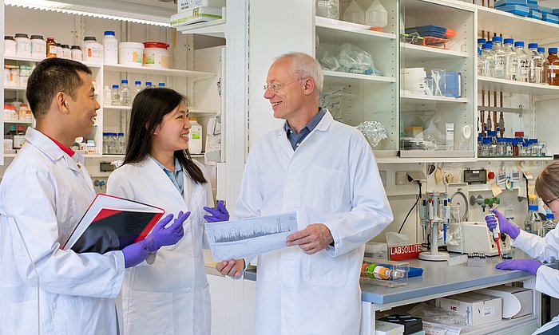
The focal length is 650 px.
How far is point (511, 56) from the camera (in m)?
4.05
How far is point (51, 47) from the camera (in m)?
5.08
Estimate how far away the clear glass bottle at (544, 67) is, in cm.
428.1
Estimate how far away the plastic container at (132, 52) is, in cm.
553.9
